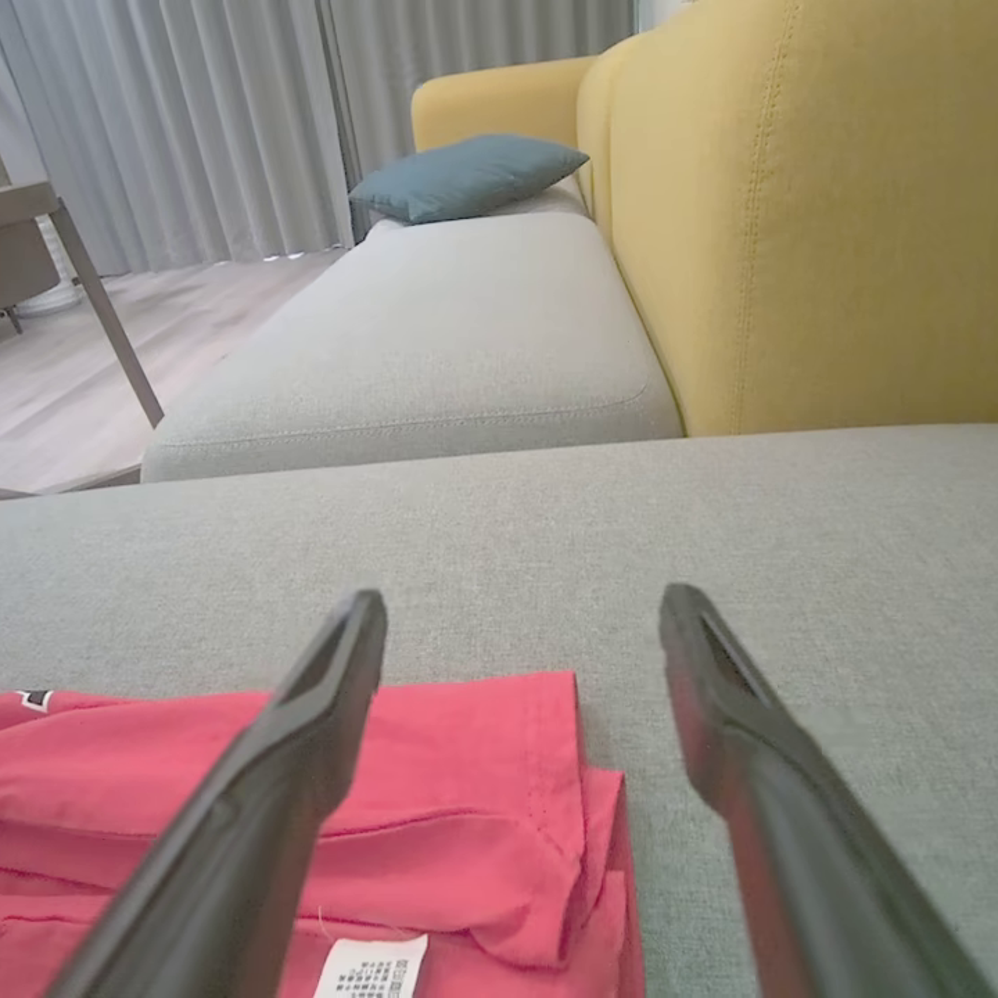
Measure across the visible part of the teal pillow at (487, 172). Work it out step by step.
True size ≈ 53.1 cm
Opposite edges: (367, 207), (572, 148)
Size in the image = sqrt((572 - 367)^2 + (207 - 148)^2) = 213 px
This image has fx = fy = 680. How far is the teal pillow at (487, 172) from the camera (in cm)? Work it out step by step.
Distance = focal length * true size / size in the image = 680 * 53.1 / 213 = 169.5 cm
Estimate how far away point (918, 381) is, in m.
0.550
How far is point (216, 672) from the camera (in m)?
0.305
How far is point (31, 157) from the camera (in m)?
3.306
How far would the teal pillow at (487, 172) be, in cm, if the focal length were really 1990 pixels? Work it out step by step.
Distance = focal length * true size / size in the image = 1990 * 53.1 / 213 = 496.1 cm
